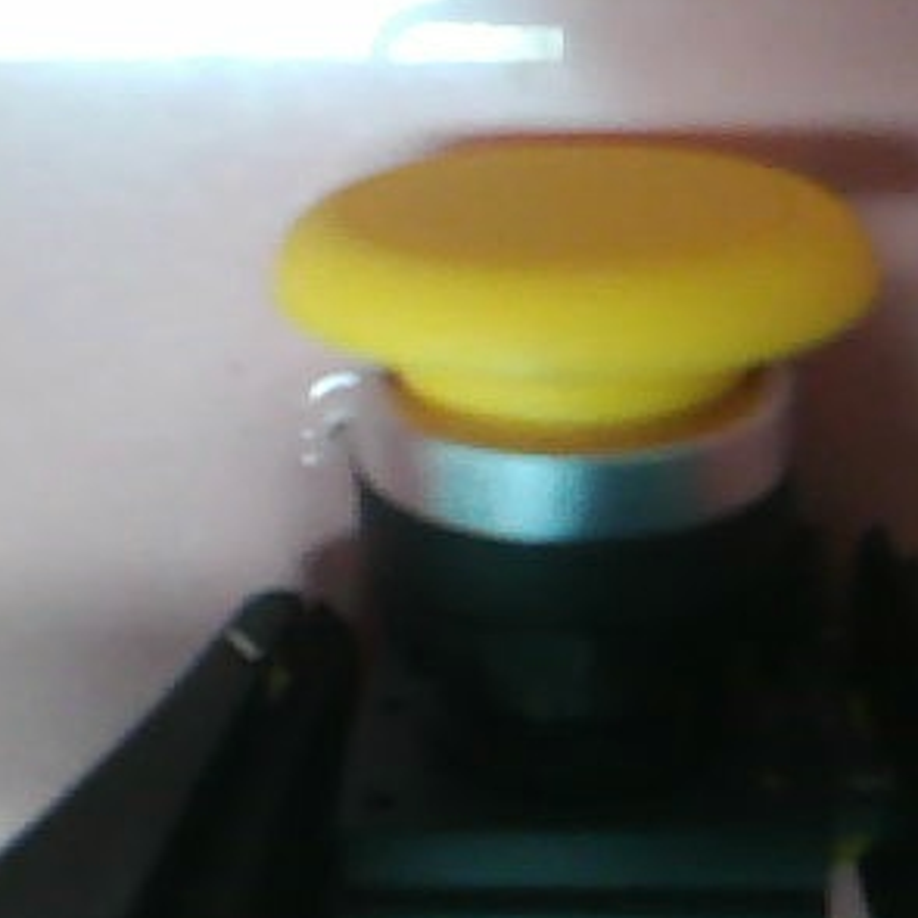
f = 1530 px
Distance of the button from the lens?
3.6 inches.
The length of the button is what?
1.6 inches.
